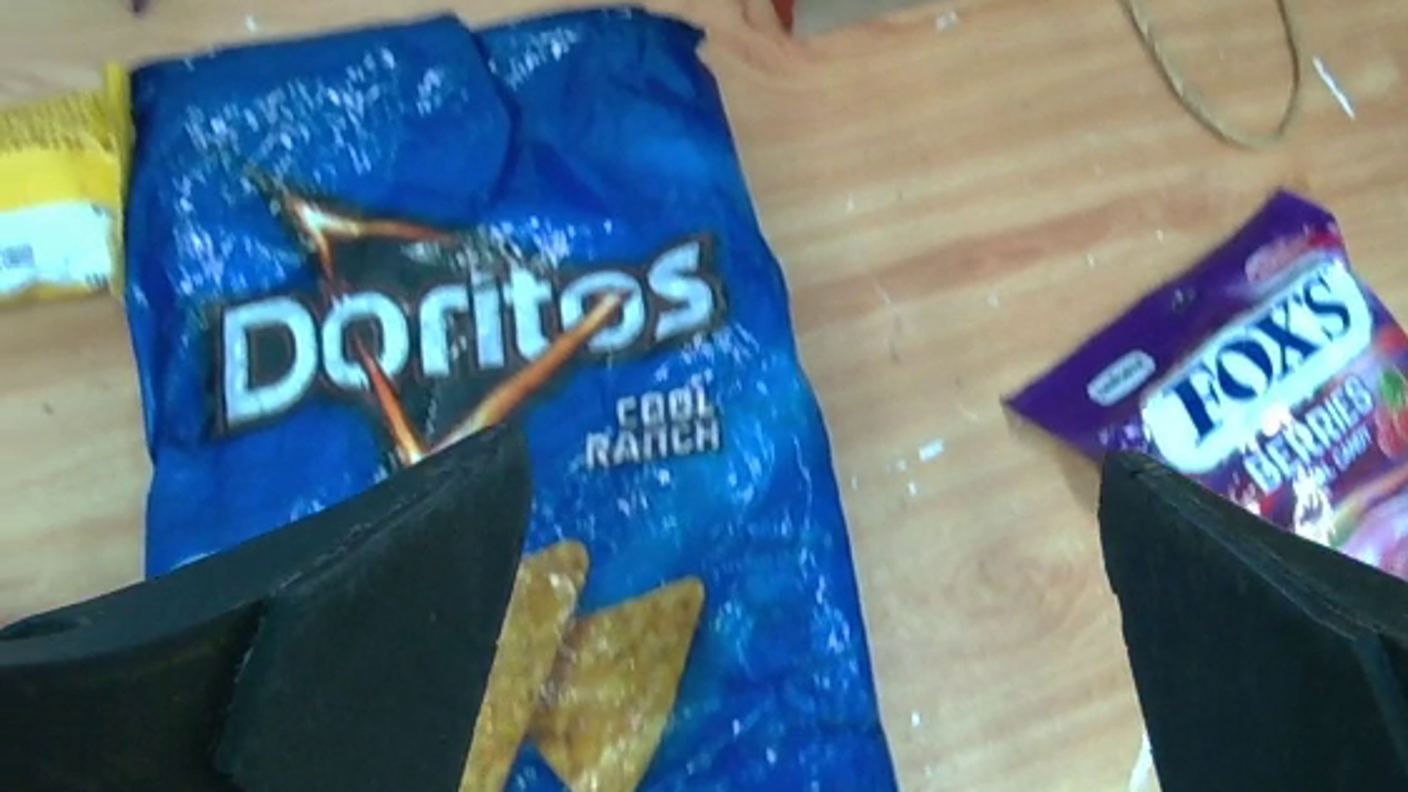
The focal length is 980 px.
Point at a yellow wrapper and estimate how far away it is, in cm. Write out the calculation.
Pixel: (63, 146)
Edges: (66, 96), (66, 294)
Size in the image = 294 - 96 = 198 px
Real size ≈ 5.4 cm
Depth = focal length × real size / size in the image = 980 × 5.4 / 198 = 26.7 cm
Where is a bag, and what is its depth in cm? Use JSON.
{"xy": [414, 234], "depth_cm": 26.7}
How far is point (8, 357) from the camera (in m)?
0.26
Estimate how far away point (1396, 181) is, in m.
0.37
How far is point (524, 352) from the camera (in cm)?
25.9
